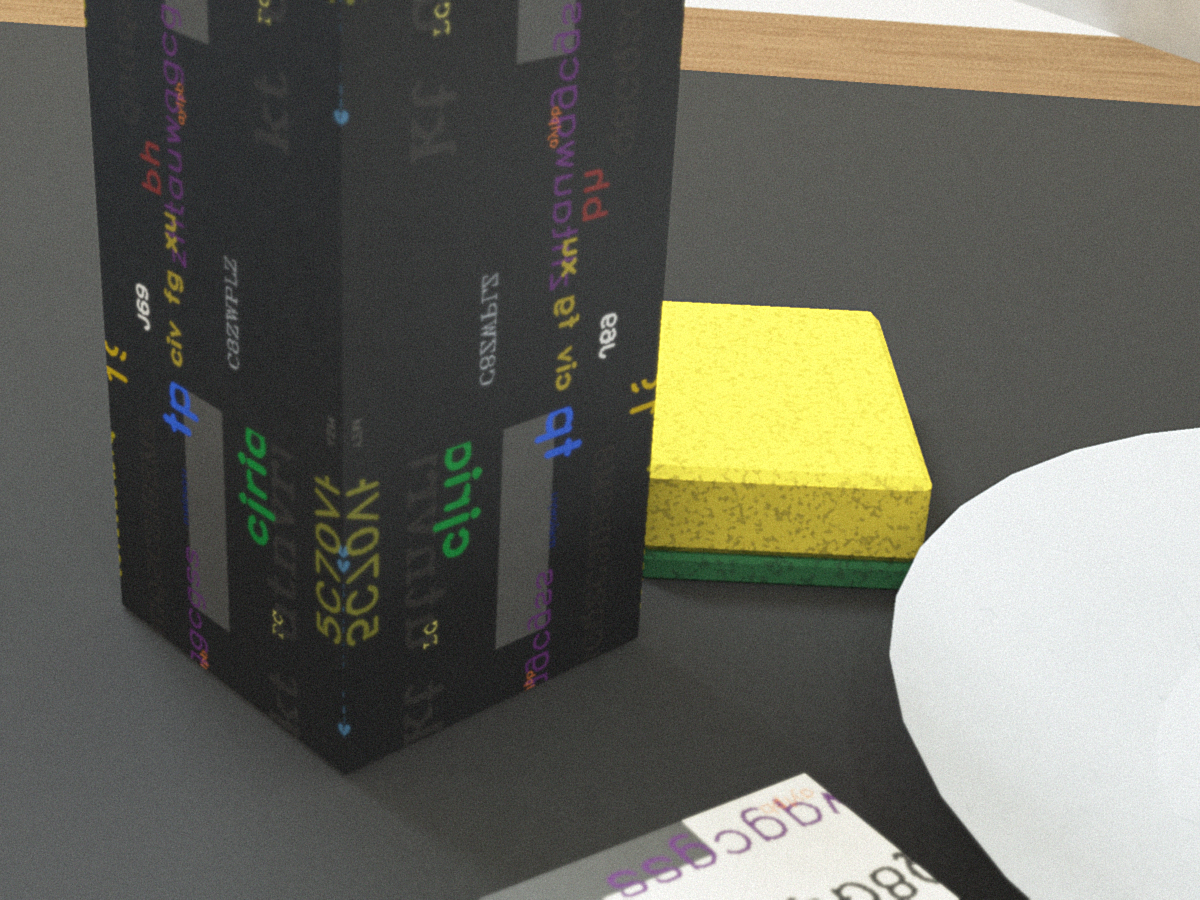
### Estimate depth: the sponge near column 781, row 451. Answer in cm. No need to be exact.
Around 38 cm.

### Given the spot at column 567, row 389 and the spot at column 765, row 378, return the one farther from the camera.
The spot at column 765, row 378.

### What is the Euclidean distance between the spot at column 1105, row 750 and the sponge near column 781, row 451 (cm)? No need to be exact.
Around 9 cm.

### what's the real distance the spot at column 238, row 104 to the spot at column 617, row 36
Answer in cm. No need to be exact.
Around 6 cm.

### What is the true 3D distance from the spot at column 567, row 389 to the spot at column 765, row 378 (cm)? No need to be exact.
Around 10 cm.

